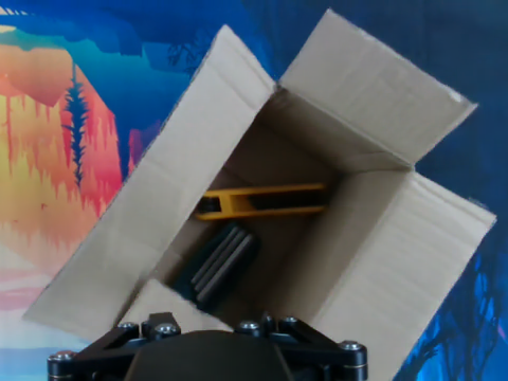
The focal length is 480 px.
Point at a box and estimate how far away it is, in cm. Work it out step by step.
Pixel: (356, 270)
Edge pixels: (151, 145), (425, 326)
Span in the image = √((425 − 151)² + (326 − 145)²) = 328 px
Real span ≈ 19.9 cm
Depth = focal length × real span / span in the image = 480 × 19.9 / 328 = 29.1 cm
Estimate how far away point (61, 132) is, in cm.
43.1
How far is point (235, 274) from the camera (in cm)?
42.5
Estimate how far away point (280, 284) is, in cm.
41.6
